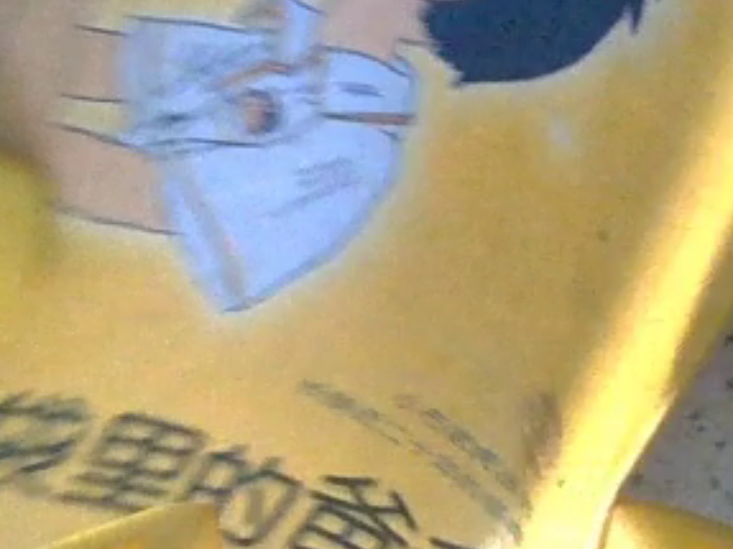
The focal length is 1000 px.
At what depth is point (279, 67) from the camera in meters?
0.11

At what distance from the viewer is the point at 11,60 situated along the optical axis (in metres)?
0.12

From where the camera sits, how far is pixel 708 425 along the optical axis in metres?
0.15

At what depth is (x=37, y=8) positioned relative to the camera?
115 mm

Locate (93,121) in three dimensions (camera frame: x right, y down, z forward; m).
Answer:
(-0.032, -0.018, 0.118)

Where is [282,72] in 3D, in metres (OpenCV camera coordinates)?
(-0.010, -0.023, 0.112)

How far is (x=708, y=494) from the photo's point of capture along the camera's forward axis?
0.15 metres

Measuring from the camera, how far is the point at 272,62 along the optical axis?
0.11 m

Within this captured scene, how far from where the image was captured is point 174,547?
0.08 meters

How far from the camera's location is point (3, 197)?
11.9cm

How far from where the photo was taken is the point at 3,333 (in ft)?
0.41
